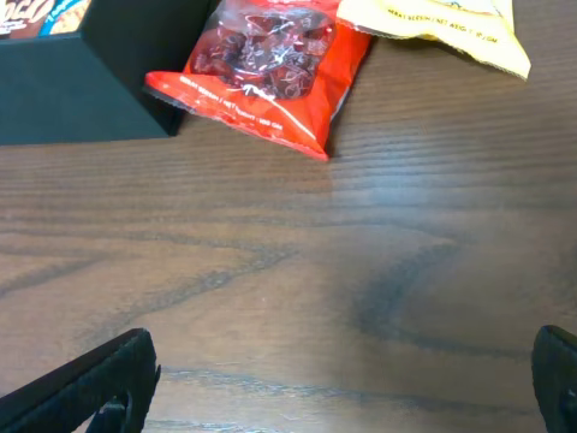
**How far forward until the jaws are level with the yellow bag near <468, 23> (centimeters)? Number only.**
16.2

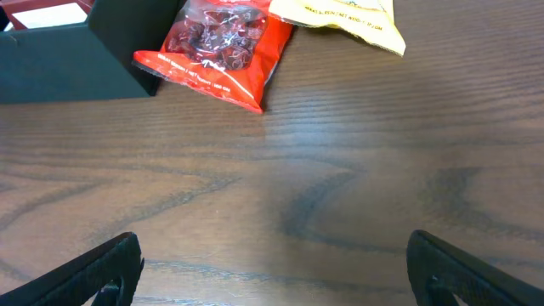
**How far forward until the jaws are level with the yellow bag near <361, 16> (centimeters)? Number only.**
16.2

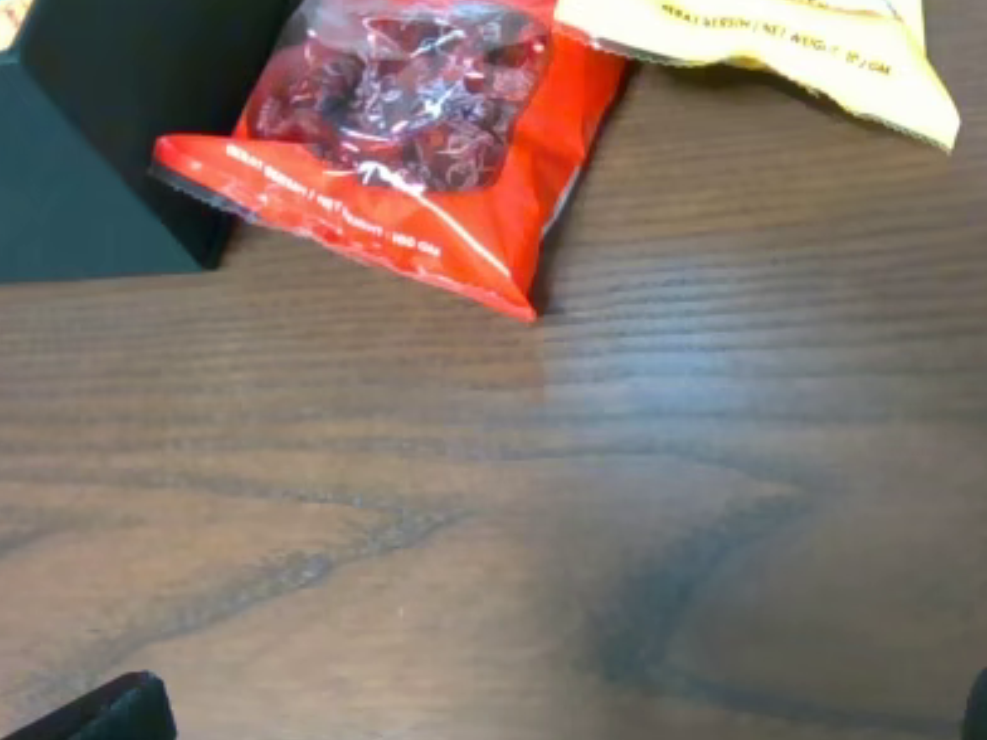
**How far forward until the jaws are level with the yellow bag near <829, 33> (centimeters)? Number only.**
16.2

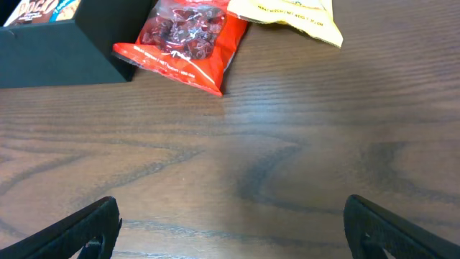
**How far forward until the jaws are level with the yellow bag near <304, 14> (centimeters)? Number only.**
16.2

